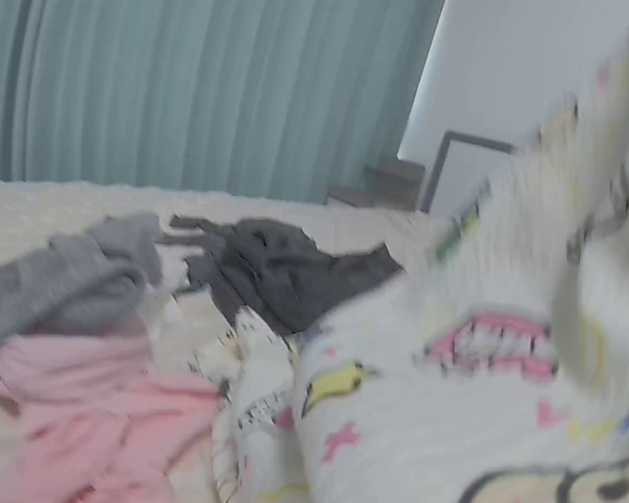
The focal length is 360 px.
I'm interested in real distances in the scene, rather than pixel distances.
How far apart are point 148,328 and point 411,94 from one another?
6.171ft

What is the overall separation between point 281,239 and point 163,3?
45.60 inches

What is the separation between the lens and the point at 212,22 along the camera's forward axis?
1272mm

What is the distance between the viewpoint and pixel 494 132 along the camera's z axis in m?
1.451

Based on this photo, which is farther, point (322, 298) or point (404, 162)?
point (404, 162)

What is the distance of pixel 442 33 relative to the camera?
5.673ft

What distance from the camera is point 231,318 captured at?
452 millimetres

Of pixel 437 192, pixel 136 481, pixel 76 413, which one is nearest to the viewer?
pixel 136 481

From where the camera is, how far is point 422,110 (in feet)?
6.006

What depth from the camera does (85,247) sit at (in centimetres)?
30.4

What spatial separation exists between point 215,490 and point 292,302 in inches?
9.38

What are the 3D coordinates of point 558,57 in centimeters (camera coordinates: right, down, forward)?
(93.7, -83.6, 119.0)

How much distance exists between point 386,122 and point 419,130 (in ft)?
0.598

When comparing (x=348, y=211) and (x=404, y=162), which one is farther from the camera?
(x=404, y=162)

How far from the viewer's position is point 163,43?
1220 mm

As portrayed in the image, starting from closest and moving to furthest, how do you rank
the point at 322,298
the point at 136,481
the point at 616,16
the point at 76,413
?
the point at 136,481 < the point at 76,413 < the point at 322,298 < the point at 616,16

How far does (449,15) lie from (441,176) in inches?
35.97

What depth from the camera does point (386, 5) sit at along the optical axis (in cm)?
159.7

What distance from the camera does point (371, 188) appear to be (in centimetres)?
198.9

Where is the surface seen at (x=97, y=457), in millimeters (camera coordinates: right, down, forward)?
(-151, 129, 205)

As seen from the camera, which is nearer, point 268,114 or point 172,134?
point 172,134

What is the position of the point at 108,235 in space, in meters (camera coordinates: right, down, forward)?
(-0.201, -0.020, 0.341)

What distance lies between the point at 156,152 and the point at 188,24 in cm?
48.0
